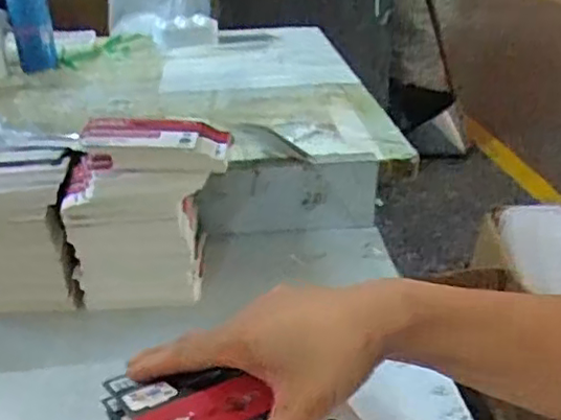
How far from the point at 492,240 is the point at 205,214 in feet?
2.119

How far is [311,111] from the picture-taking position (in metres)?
0.914

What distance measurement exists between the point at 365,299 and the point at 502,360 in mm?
72

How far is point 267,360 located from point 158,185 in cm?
29.3

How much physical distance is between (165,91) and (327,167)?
446 mm

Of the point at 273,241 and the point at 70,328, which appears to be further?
the point at 273,241

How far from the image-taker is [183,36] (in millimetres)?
1304

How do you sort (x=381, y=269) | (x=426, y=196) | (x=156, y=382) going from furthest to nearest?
(x=426, y=196), (x=381, y=269), (x=156, y=382)

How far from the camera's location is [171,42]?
128.9 cm

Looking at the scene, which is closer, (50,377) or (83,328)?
(50,377)

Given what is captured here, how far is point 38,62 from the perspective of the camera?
117.9 centimetres

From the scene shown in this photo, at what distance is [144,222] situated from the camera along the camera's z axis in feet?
1.944

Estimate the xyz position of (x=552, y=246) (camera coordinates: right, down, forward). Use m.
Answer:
(0.467, 0.063, 1.168)

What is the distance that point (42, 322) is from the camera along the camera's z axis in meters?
0.592

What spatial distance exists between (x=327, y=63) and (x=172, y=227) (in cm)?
65.6

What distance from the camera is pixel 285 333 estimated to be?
0.329 meters

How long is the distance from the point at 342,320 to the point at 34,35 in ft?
3.303

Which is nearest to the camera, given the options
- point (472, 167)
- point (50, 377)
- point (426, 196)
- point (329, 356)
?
point (329, 356)

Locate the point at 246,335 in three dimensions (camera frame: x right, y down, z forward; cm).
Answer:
(-1.7, 6.4, 33.8)

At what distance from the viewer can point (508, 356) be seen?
0.323 meters

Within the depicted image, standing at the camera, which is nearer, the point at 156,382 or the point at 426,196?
the point at 156,382

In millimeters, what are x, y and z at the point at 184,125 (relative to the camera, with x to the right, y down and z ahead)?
(-90, -79, 622)
